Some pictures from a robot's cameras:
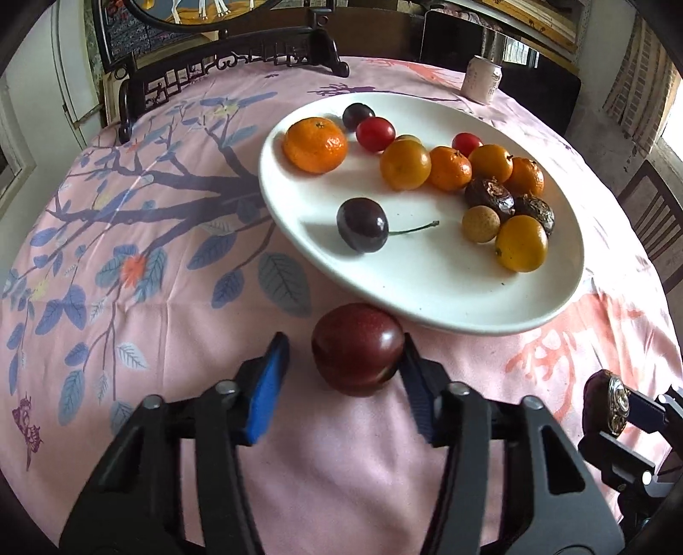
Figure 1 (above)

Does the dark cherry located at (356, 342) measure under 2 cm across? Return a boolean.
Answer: false
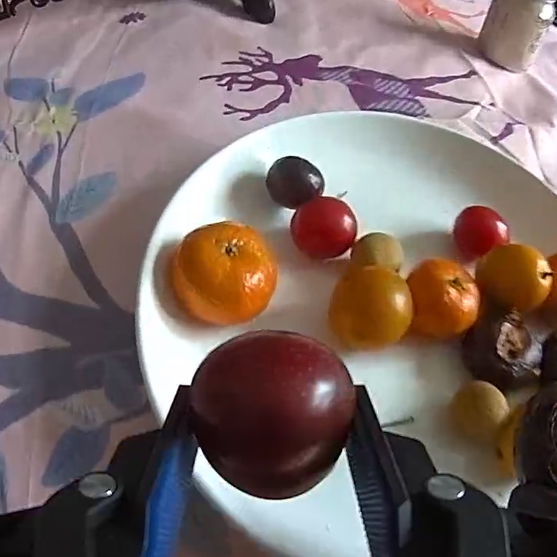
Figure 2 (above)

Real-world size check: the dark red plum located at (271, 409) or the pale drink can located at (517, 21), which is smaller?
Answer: the dark red plum
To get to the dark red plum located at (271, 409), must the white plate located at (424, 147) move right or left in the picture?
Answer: left
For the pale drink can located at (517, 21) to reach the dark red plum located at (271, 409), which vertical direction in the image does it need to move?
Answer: down
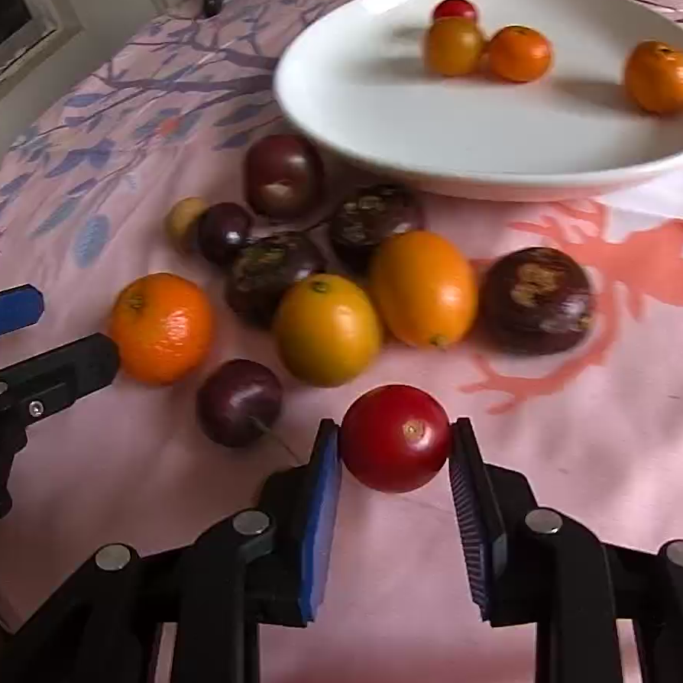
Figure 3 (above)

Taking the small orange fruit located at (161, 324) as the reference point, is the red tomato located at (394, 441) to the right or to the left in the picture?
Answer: right
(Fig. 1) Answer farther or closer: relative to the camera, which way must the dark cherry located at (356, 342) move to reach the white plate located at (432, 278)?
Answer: farther
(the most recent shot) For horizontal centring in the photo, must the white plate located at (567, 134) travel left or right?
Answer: left
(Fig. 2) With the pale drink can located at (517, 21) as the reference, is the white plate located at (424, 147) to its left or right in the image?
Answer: left
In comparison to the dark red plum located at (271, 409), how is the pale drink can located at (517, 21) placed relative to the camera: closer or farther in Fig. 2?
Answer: farther
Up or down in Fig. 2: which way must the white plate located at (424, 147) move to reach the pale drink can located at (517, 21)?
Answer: up
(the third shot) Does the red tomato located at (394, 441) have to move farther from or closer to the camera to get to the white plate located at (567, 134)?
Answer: farther
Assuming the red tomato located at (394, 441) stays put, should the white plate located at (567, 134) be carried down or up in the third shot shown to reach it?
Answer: down
